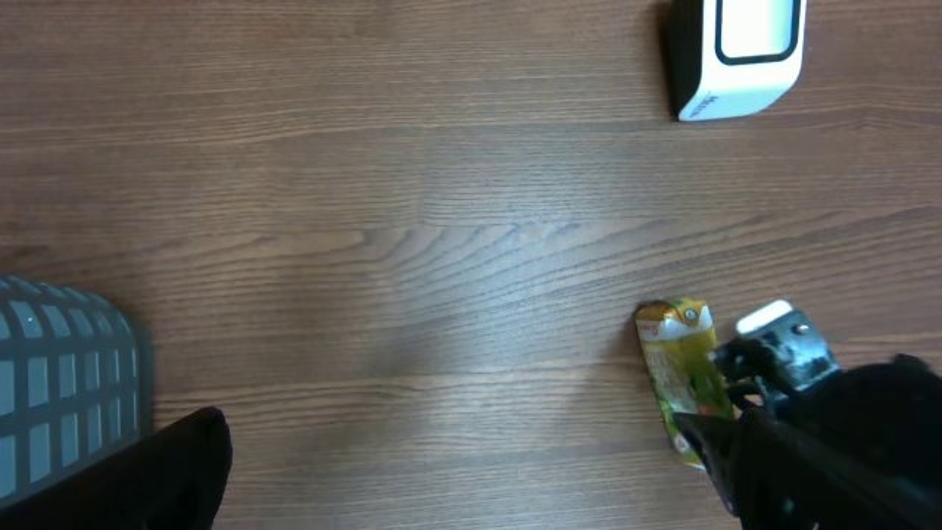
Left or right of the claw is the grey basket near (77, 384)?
left
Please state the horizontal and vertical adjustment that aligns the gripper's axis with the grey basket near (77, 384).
left 9.3 in, then down 4.5 in
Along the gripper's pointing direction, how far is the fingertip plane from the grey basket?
roughly 5.9 in
